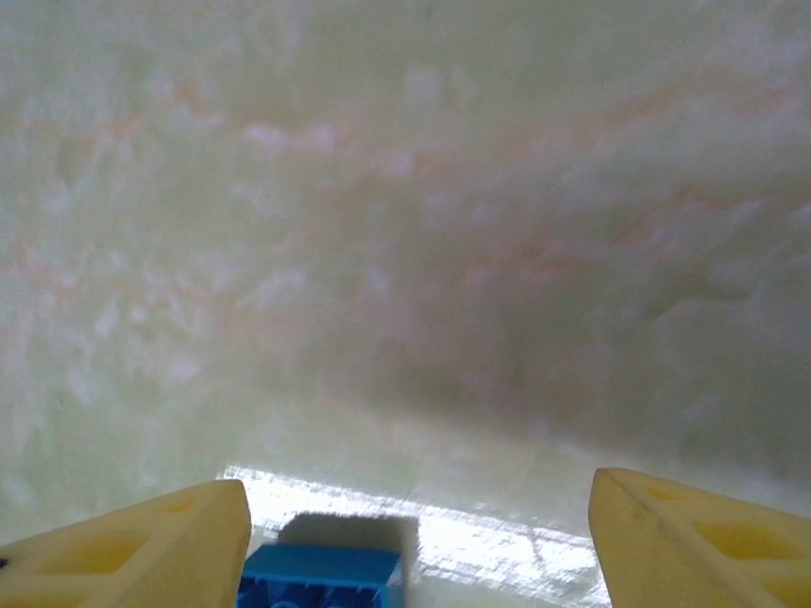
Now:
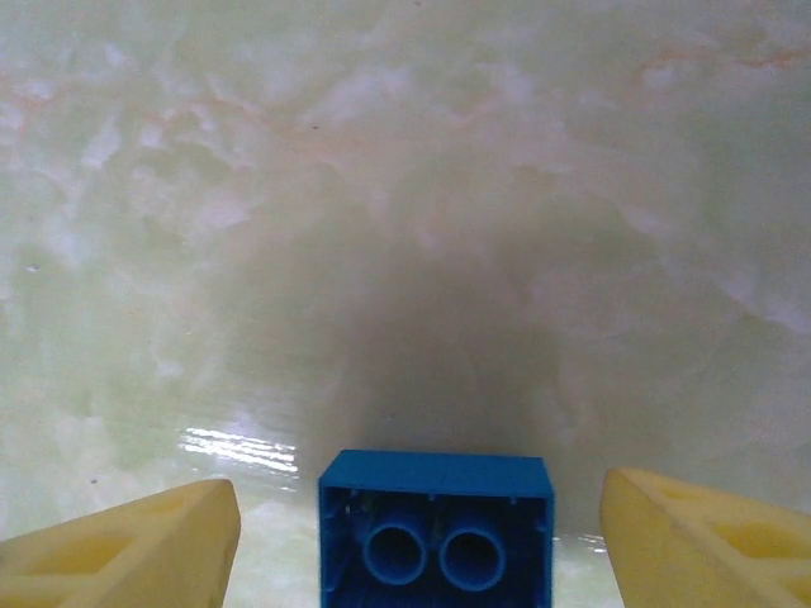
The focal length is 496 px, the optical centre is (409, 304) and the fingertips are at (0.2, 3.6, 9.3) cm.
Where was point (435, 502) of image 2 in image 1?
[309, 589]
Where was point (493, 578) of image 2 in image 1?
out of view
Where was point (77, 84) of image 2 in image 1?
[92, 278]
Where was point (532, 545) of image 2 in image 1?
out of view
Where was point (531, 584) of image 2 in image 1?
out of view
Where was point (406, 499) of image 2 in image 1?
[296, 585]
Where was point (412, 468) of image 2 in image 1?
[302, 562]
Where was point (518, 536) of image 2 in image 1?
out of view
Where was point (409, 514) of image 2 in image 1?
[297, 595]
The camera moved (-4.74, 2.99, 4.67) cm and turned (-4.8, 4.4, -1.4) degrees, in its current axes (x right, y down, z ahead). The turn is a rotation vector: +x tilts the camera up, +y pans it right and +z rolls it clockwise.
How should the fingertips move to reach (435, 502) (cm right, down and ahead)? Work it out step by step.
Same point in image 1: (309, 589)
Lens distortion: small
Corrected for the turn = (309, 589) rotated by (4.8, -4.4, 1.4) degrees = (268, 538)
Shift in x = 268 - 435 = -167 px
Pixels from centre = 268 - 409 = -141 px
Depth = (focal length × move right - pixels from centre × move ahead) / shift = (496 × (-4.74) - (-141) × 4.67) / (-167) = (-2351.04 - (-658.47)) / (-167) = -1692.57 / (-167) = 10.1 cm
Right of the camera = (x - centre x) × depth / focal length = (435 - 409) × 10.1 / 496 = 0.5 cm
Down from the camera = (y - centre y) × depth / focal length = (502 - 304) × 10.1 / 496 = 4.0 cm
Offset = (right, down, depth) - fingertips = (0.5, 4.0, 10.1) - (0.2, 3.6, 9.3) = (0.3, 0.4, 0.8) cm
Would closing now pinch that exact spot? maybe
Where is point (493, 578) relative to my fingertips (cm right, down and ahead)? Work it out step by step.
Same point in image 1: out of view, so can't triangulate
Estimated depth ≈ 9.8 cm
Right of the camera = (x - centre x) × depth / focal length = (493 - 409) × 9.8 / 496 = 1.7 cm
Down from the camera = (y - centre y) × depth / focal length = (578 - 304) × 9.8 / 496 = 5.4 cm
Offset = (right, down, depth) - fingertips = (1.7, 5.4, 9.8) - (0.2, 3.6, 9.3) = (1.5, 1.8, 0.5) cm
Would closing now pinch that exact spot? no
